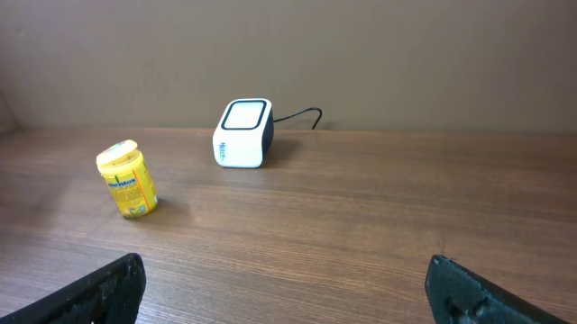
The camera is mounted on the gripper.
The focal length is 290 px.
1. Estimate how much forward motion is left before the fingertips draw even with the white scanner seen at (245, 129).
16.2 in
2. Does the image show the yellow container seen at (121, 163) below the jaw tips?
no
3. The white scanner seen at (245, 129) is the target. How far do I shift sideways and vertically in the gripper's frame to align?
left by 2.8 in, down by 3.5 in
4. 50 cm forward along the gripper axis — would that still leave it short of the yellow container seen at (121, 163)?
no
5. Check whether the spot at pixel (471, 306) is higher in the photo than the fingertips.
no
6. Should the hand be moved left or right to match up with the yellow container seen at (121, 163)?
left
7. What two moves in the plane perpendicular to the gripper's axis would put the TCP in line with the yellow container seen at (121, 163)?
left by 8.6 in, down by 3.6 in
